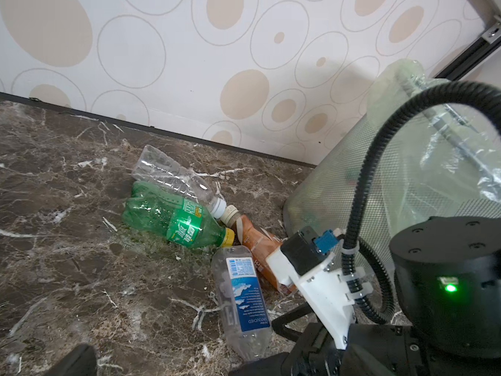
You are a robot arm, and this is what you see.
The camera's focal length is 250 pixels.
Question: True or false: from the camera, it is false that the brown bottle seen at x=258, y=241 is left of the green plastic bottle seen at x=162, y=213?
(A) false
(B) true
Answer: B

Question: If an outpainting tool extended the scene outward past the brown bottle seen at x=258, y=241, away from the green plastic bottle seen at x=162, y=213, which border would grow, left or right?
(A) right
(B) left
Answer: A

